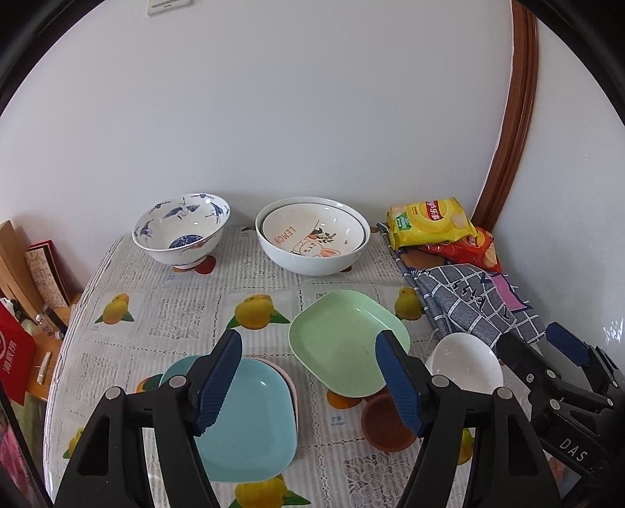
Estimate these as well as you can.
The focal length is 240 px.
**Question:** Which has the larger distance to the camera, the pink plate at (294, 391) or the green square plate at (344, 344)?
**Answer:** the green square plate

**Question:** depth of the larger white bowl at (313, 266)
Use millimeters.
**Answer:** approx. 350 mm

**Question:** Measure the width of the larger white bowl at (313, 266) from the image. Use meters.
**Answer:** approx. 0.189 m

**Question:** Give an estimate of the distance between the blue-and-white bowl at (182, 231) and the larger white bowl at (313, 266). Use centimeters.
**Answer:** approx. 27.5 cm

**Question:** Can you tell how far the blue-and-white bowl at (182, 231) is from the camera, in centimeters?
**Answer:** approx. 42.3 cm

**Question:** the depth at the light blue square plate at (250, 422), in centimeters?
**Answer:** approx. 21.8 cm

